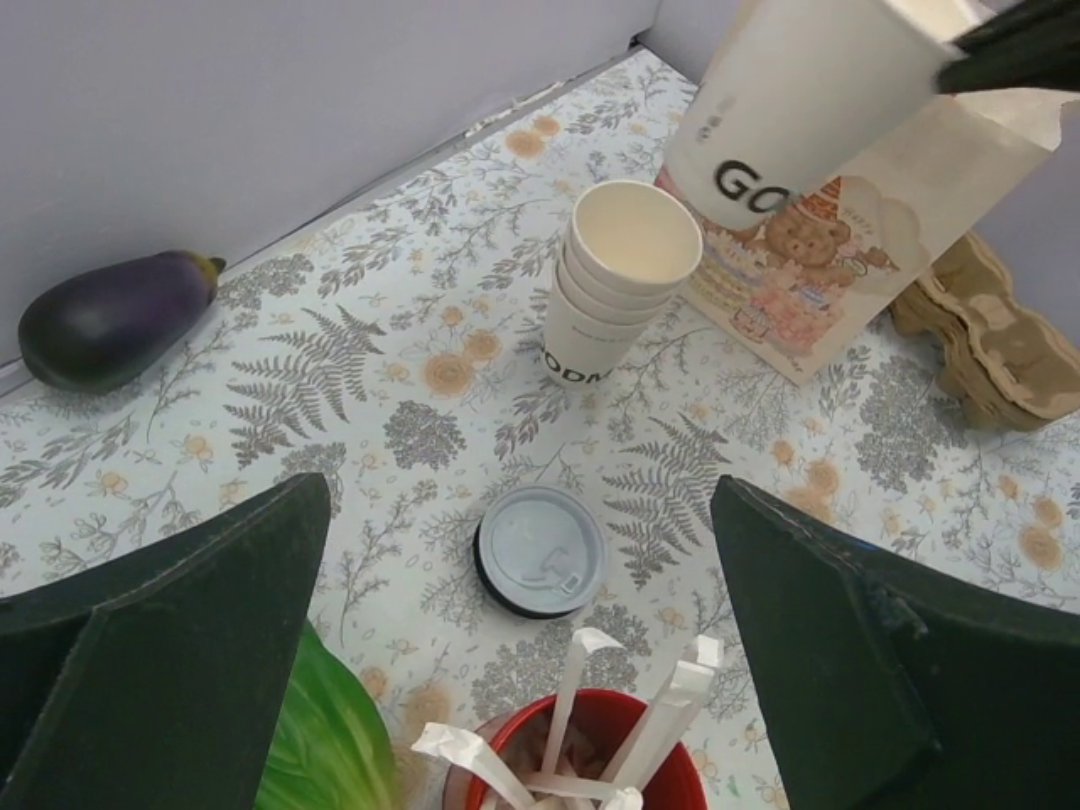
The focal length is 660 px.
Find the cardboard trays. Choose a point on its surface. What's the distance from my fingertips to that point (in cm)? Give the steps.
Where the fingertips would meet: pixel (520, 491), depth ~ 14.9 cm
Cardboard trays: pixel (996, 338), depth ~ 62.7 cm
Forward = object depth - fingertip depth = 62.7 - 14.9 = 47.8 cm
Right of the fingertips ~ 45.2 cm
Down from the fingertips ~ -8.8 cm
Total distance = sqrt(forward**2 + right**2 + down**2) = sqrt(47.8**2 + 45.2**2 + (-8.8)**2) = 66.4 cm
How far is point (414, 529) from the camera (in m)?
0.475
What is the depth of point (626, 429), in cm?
54.6
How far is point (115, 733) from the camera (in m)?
0.073
